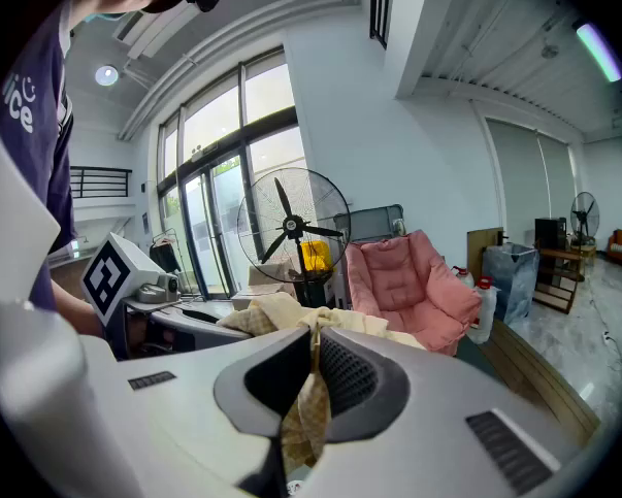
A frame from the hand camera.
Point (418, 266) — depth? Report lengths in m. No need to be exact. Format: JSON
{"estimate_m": 1.0}
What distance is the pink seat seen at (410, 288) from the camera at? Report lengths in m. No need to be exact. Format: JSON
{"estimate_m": 1.0}
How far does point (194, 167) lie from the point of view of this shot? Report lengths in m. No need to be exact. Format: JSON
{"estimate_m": 2.3}
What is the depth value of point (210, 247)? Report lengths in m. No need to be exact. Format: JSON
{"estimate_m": 2.5}
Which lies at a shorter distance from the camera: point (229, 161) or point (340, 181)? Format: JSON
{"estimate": "point (340, 181)"}
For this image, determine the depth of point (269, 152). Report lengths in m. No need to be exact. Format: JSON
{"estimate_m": 2.0}
